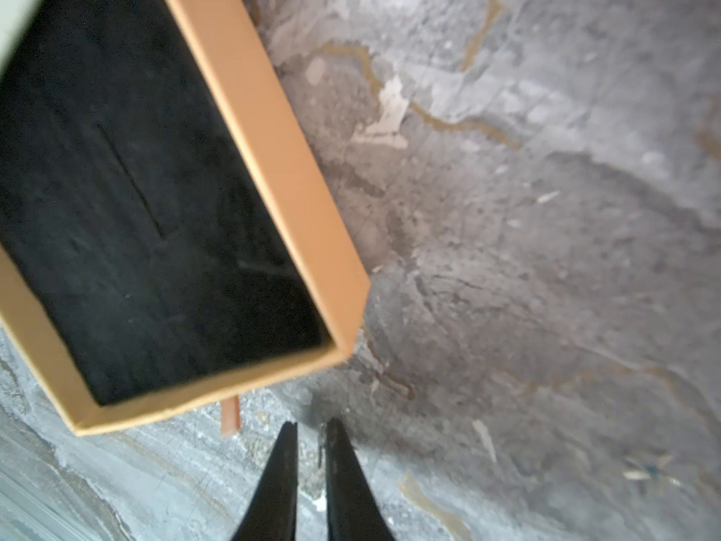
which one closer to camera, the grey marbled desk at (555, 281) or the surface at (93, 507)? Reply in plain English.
It looks like the grey marbled desk at (555, 281) is nearer.
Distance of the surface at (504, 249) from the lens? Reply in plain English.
The camera is 7.4 centimeters from the surface at (504, 249).
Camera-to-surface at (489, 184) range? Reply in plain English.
7.0 centimeters or so.
